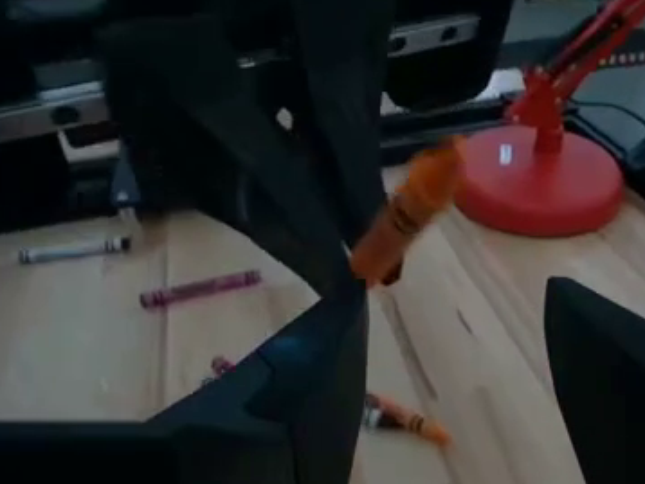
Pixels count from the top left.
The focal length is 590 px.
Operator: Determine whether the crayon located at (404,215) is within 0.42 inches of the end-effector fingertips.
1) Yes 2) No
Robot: 2
